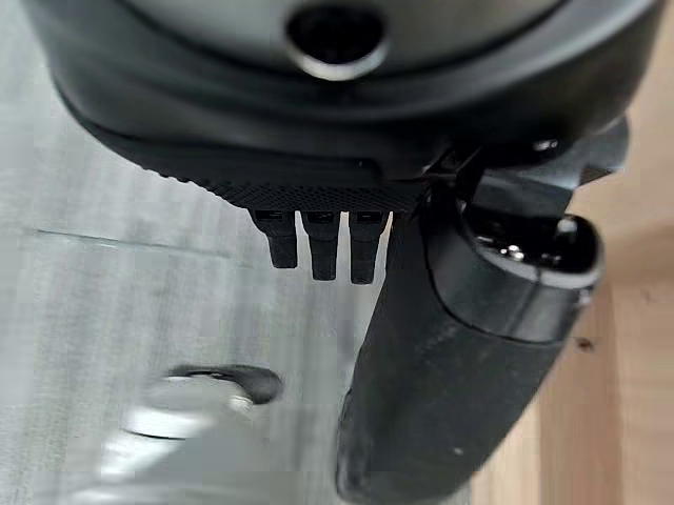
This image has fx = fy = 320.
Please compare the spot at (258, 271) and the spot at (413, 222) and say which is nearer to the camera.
spot at (413, 222)

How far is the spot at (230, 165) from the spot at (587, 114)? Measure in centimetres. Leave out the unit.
6.2

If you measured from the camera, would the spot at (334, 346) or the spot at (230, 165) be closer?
spot at (230, 165)

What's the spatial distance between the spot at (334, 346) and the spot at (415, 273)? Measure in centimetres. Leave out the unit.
57.8

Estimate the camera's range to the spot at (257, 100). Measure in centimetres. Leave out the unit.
4.9

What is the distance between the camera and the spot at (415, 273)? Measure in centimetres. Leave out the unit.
6.3

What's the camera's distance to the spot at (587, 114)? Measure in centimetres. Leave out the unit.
5.0

